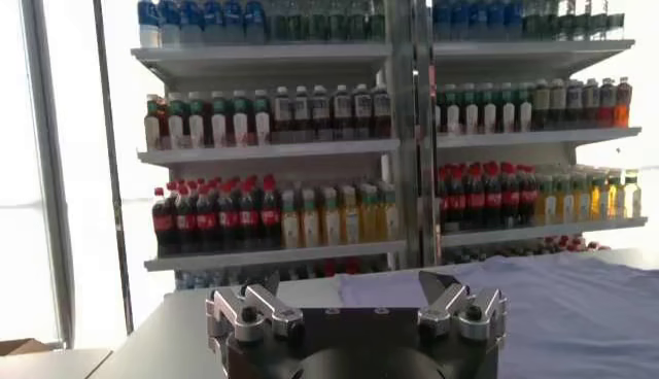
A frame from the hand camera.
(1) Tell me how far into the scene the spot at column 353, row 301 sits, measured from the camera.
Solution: Estimated at 55.1 cm.
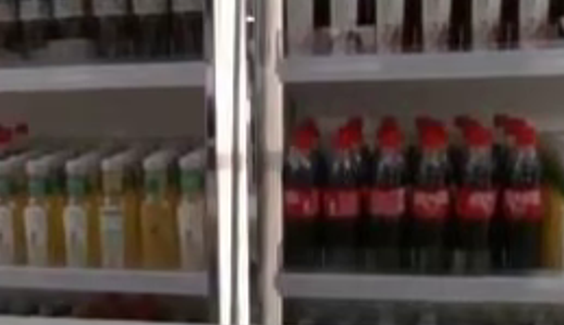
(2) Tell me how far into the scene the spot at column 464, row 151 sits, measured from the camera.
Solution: Estimated at 120.3 cm.
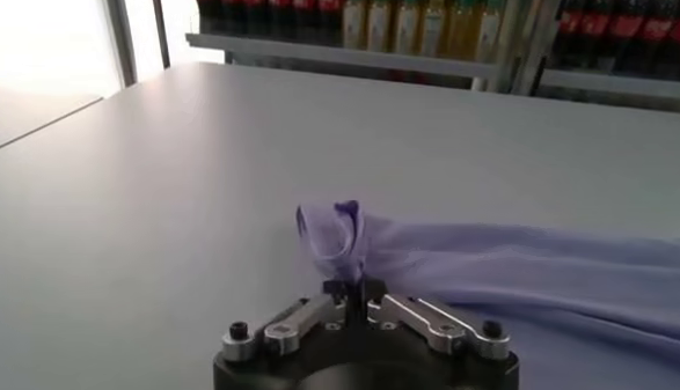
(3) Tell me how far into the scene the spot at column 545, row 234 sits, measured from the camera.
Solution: Estimated at 28.2 cm.
